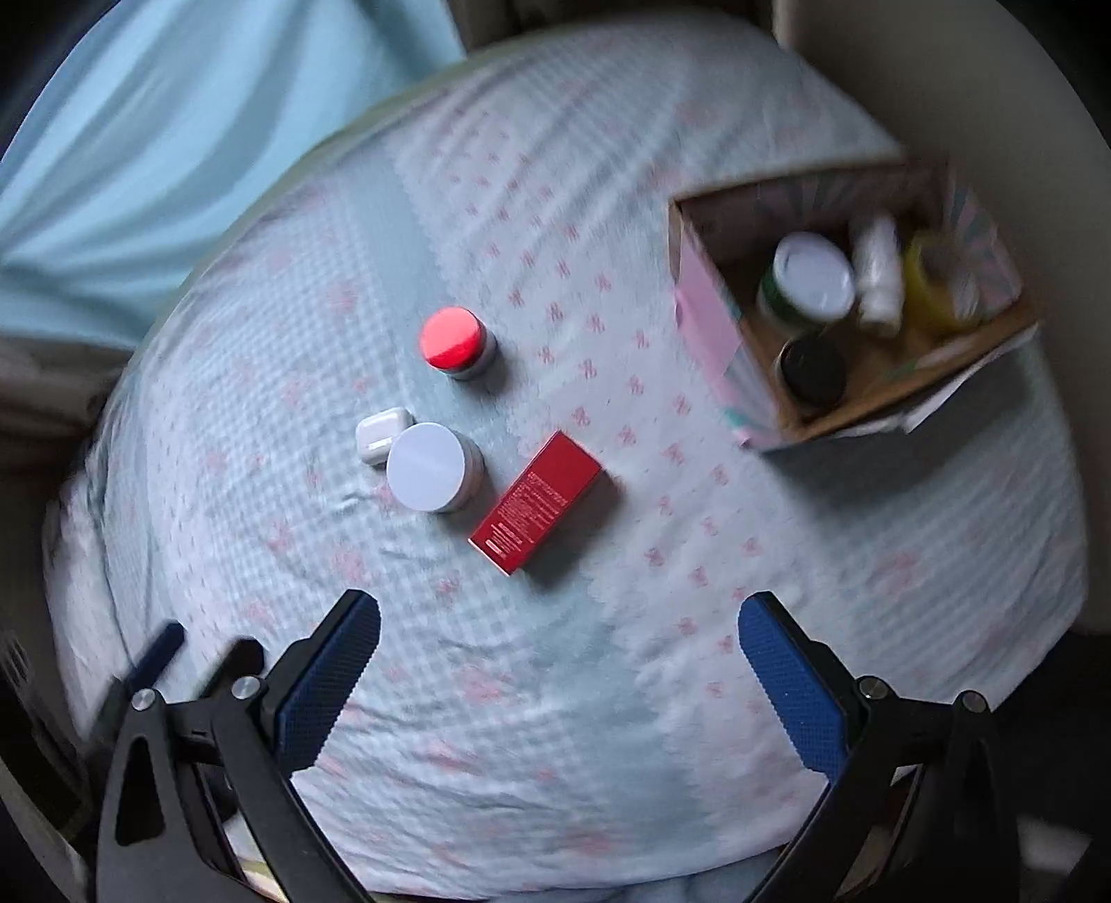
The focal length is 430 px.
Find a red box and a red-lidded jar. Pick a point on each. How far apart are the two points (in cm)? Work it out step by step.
Red box: pixel (536, 503), depth ≈ 29.5 cm
Red-lidded jar: pixel (457, 344), depth ≈ 31.6 cm
Gap in the image plane ≈ 13.7 cm
Depth gap = 31.6 - 29.5 = 2.1 cm
Straight-line distance = sqrt(gap in the image plane^2 + depth gap^2) = sqrt(13.7^2 + 2.1^2) = 13.9 cm
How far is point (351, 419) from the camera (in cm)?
37.4
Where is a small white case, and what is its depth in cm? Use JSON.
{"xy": [380, 435], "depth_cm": 34.9}
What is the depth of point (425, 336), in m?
0.32
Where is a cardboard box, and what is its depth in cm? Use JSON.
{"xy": [709, 305], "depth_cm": 23.9}
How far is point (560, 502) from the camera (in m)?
0.29
